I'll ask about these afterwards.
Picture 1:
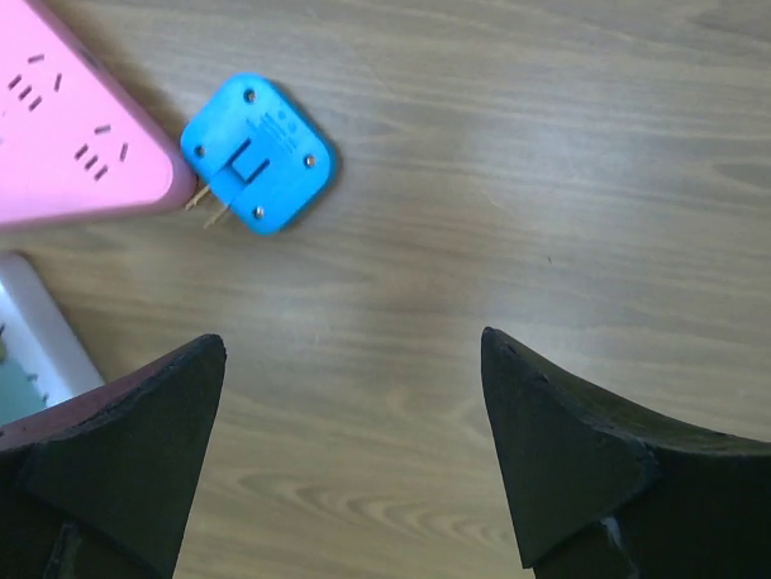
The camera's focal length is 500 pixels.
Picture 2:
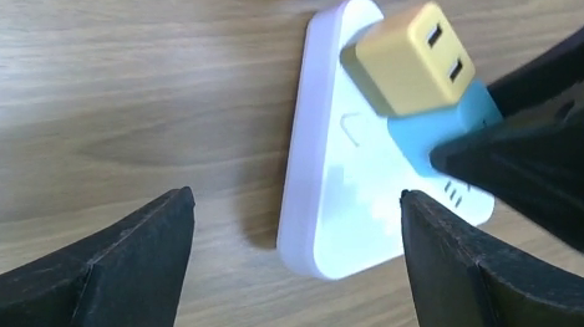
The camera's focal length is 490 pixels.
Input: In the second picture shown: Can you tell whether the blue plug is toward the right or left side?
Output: right
